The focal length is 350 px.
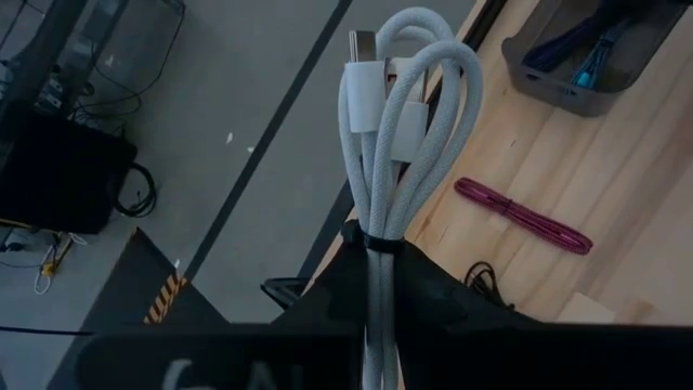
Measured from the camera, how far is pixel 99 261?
2184 mm

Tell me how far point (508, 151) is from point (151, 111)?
2395mm

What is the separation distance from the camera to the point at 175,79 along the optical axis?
7.268 ft

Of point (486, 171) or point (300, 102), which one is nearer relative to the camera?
point (486, 171)

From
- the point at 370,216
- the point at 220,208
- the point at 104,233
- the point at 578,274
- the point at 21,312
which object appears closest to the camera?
the point at 370,216

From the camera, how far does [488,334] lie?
4.9 cm

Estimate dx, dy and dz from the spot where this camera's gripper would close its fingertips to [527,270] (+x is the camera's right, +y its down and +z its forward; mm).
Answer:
(204, 67, 309)

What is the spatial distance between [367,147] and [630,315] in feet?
1.395

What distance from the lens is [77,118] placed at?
2507 millimetres

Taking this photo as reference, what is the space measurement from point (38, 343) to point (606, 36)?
3248 millimetres

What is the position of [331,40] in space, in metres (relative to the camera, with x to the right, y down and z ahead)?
(-0.086, -0.782, 1.732)

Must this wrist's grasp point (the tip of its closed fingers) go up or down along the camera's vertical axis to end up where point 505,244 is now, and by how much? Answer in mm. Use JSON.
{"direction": "down", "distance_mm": 38}

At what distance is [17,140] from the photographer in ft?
5.639

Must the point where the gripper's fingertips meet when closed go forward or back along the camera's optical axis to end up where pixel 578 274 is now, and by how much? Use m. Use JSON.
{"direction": "forward", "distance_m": 0.286}

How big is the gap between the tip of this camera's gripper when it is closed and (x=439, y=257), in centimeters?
37.8

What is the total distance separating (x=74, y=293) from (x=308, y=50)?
212.6cm

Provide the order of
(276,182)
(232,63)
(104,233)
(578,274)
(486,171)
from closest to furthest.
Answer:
(578,274), (486,171), (276,182), (232,63), (104,233)

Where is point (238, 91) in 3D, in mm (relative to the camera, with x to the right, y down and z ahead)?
(-615, -595, 1947)

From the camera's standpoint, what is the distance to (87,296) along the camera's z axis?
7.113ft

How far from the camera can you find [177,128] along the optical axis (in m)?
2.110

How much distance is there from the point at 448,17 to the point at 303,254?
1200 mm

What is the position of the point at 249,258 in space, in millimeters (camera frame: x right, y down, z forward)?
(-477, 287, 1680)

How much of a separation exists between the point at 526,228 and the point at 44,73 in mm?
2453

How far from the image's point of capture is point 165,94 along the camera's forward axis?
87.84 inches

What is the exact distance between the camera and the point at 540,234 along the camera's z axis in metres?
0.413

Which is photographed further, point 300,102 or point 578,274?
point 300,102

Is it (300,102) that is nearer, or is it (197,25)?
(300,102)
